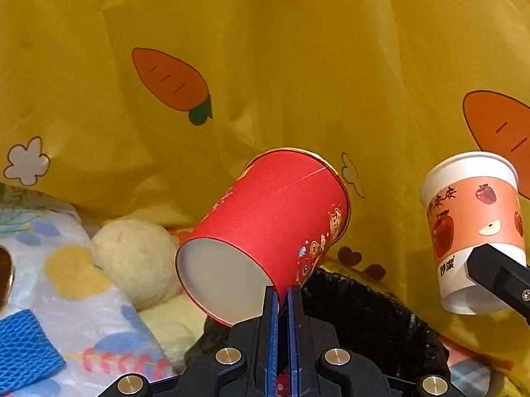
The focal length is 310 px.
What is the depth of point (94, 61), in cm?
33.3
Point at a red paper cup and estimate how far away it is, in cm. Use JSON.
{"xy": [267, 233], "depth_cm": 12.6}
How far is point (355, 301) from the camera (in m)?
0.36
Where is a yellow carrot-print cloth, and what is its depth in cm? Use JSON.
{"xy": [104, 52], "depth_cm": 34.5}
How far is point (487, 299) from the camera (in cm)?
14.8
